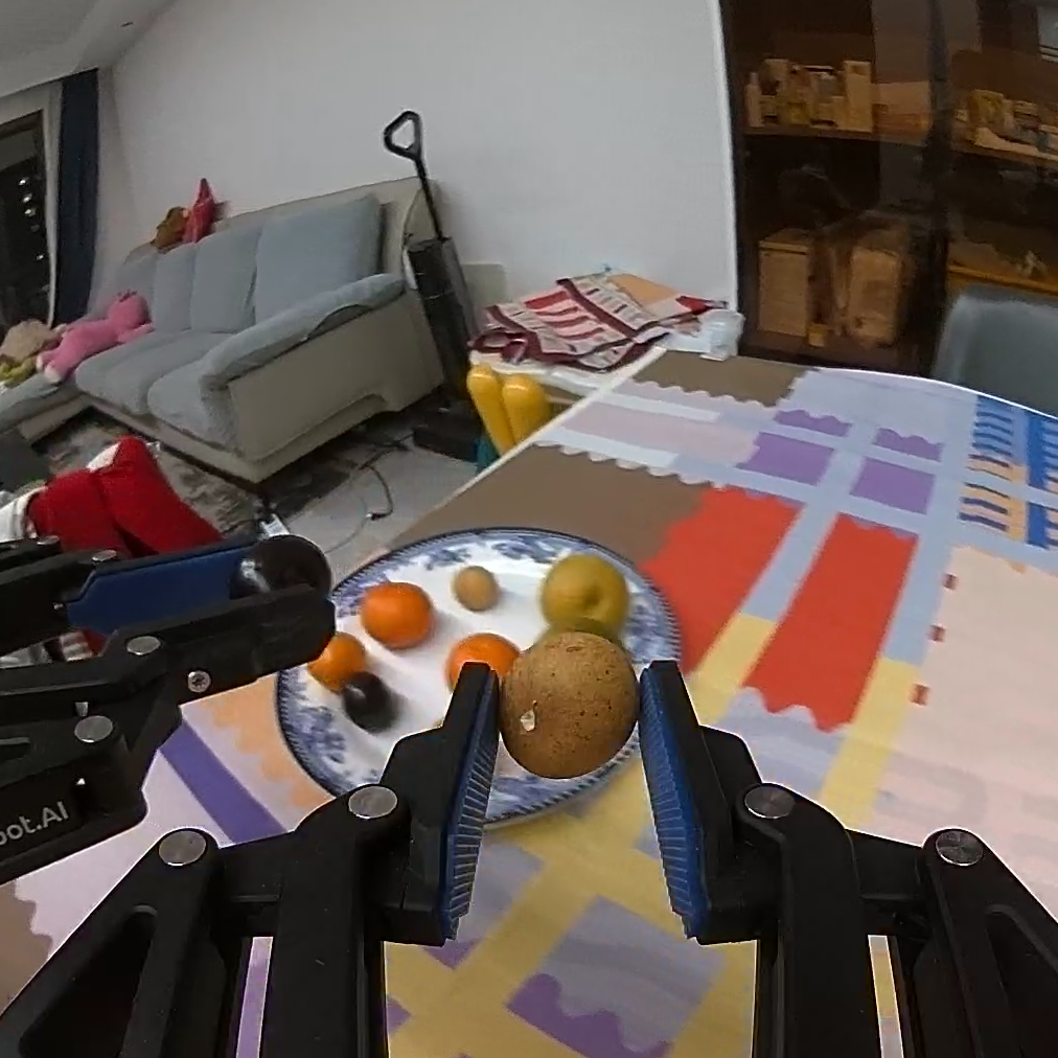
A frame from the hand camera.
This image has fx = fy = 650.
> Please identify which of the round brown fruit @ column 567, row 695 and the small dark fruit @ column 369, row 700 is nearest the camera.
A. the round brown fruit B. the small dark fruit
A
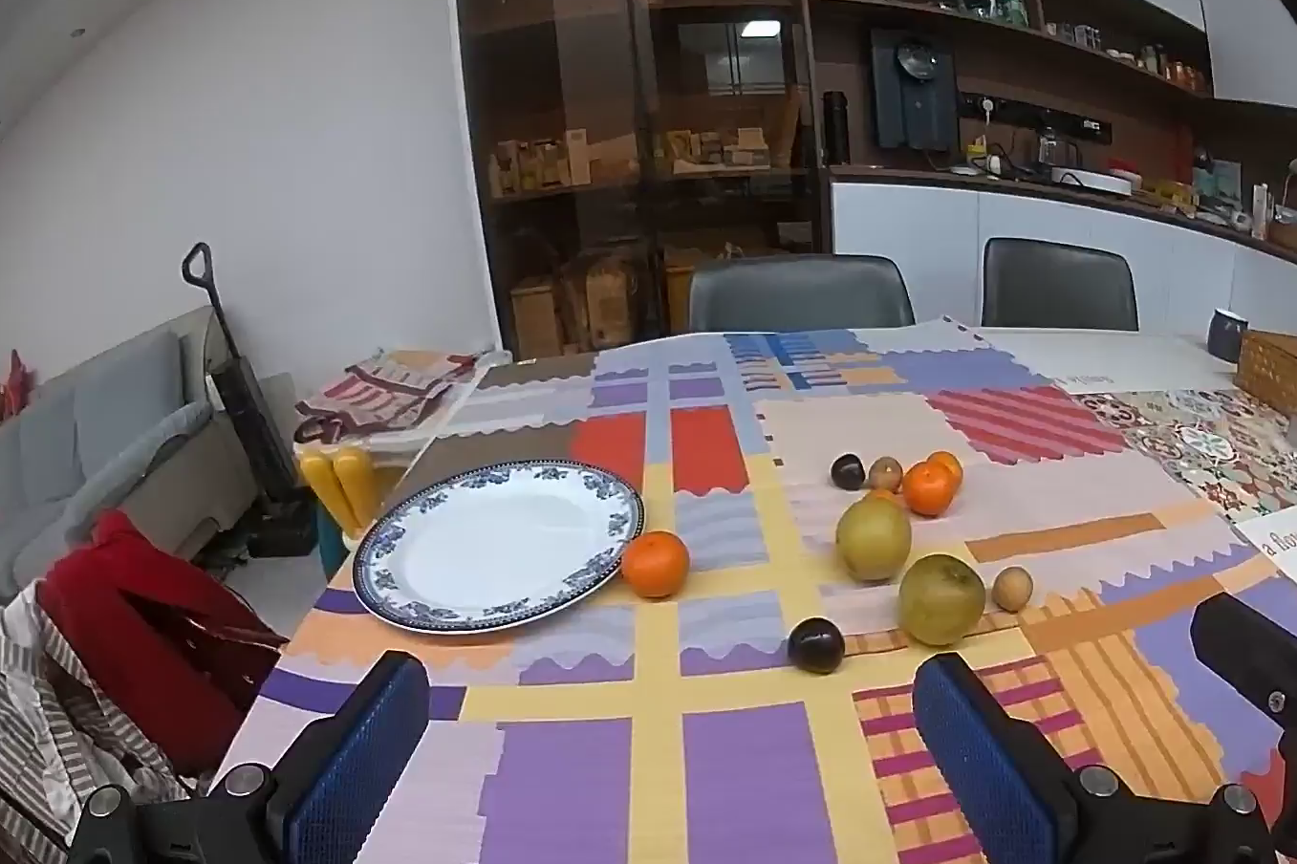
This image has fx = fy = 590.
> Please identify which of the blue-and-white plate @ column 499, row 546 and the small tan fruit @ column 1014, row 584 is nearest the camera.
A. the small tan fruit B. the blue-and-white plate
A
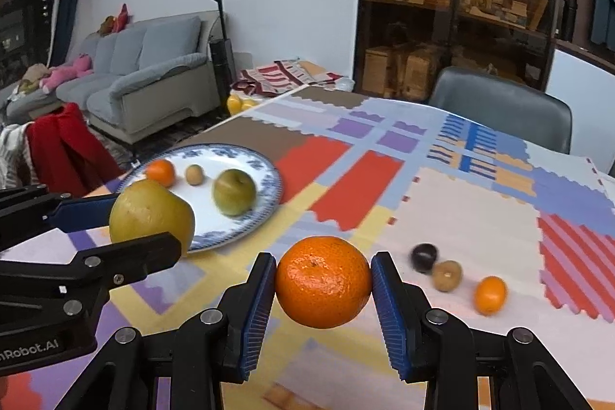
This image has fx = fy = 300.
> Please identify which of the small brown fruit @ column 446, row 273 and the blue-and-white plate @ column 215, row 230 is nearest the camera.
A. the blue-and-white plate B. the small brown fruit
B
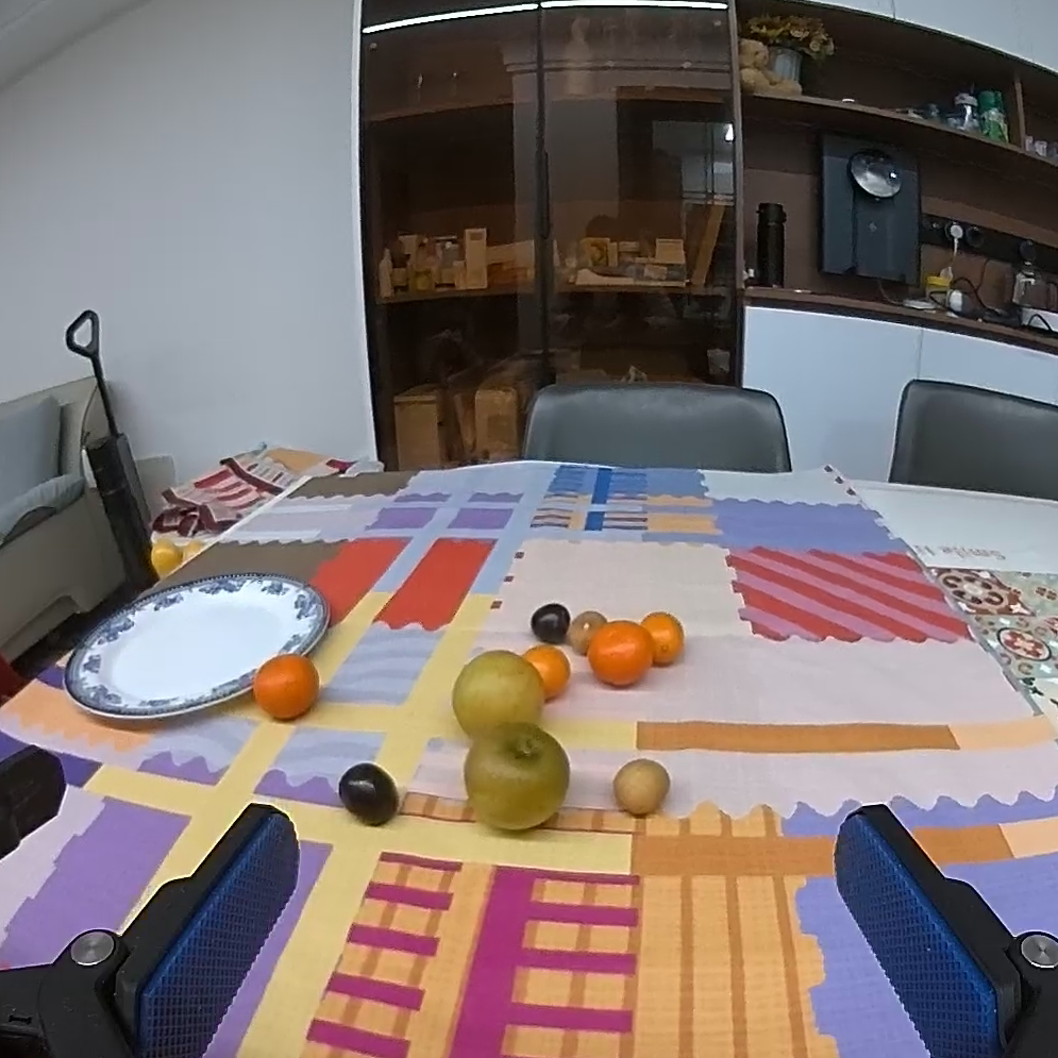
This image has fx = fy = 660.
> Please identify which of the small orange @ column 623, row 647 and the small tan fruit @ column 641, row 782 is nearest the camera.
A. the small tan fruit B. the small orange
A
